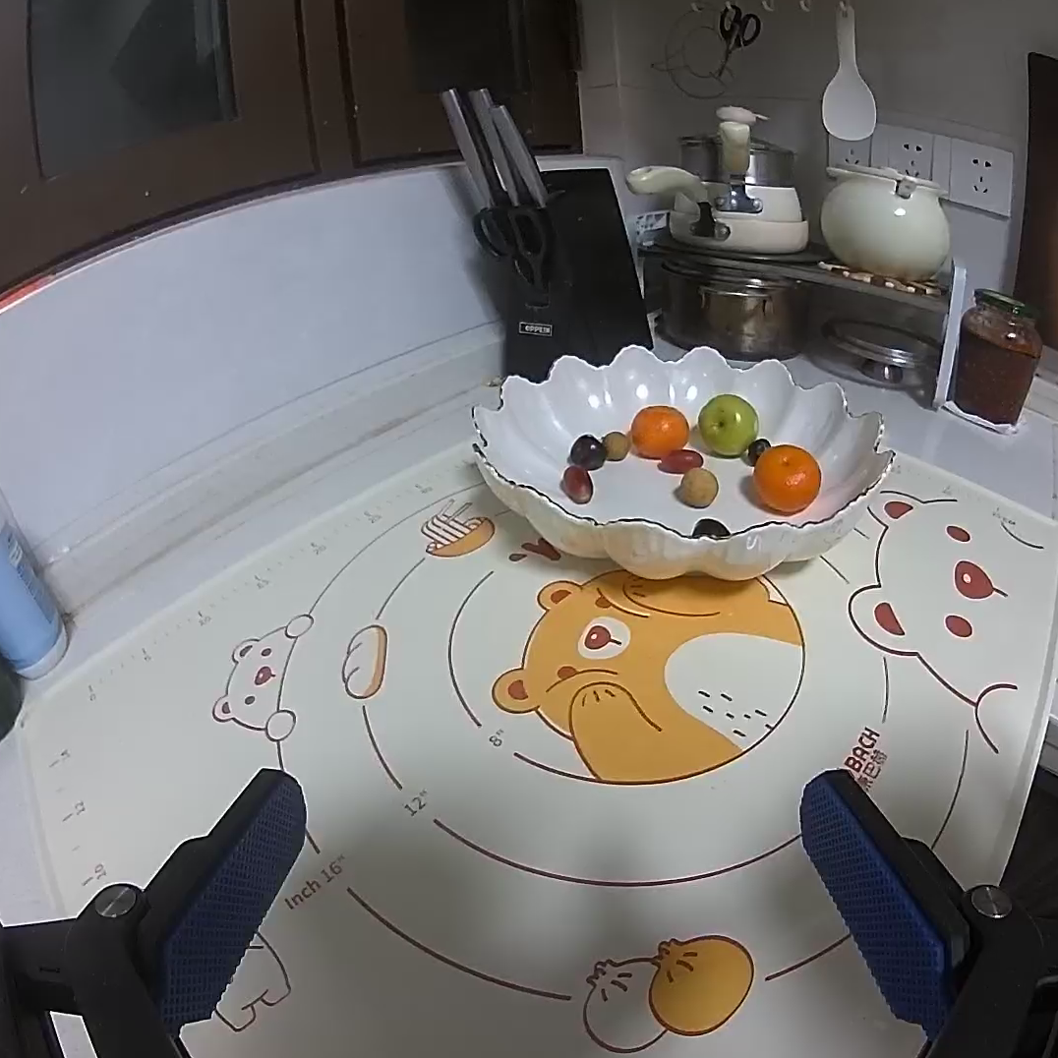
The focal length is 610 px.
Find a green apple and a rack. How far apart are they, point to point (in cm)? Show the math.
Green apple: pixel (728, 422), depth ≈ 43.3 cm
Rack: pixel (757, 260), depth ≈ 58.1 cm
Gap across the image ≈ 27.1 cm
Depth gap = 58.1 - 43.3 = 14.8 cm
Straight-line distance = sqrt(gap across the image^2 + depth gap^2) = sqrt(27.1^2 + 14.8^2) = 30.9 cm
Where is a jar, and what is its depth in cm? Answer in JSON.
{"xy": [995, 358], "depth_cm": 48.3}
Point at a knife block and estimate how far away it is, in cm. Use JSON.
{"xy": [575, 269], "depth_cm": 51.3}
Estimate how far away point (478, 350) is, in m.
0.608
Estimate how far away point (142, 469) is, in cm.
40.1
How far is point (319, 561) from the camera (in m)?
0.402
